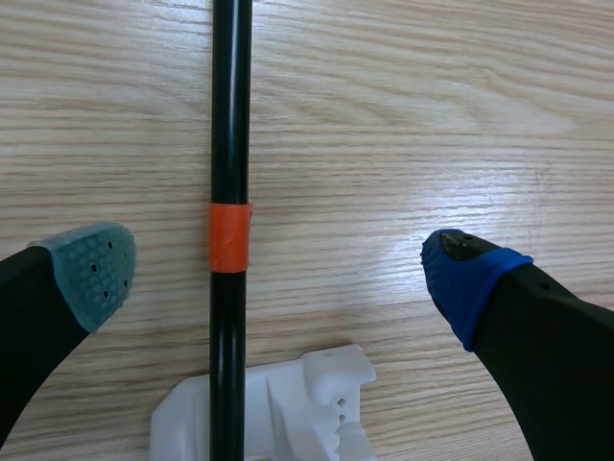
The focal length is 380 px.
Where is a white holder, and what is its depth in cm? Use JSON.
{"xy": [289, 408], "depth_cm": 14.5}
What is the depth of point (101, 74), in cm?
12.5
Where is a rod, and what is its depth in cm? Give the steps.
Pixel: (231, 134)
Endpoints: (208, 230), (248, 230)
Span in pixels = 248 - 208 = 40 px
Physical span ~ 1.3 cm
Depth = focal length * physical span / span in pixels = 380 * 1.3 / 40 = 12.3 cm
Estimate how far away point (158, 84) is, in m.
0.13
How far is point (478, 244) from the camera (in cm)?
9.3
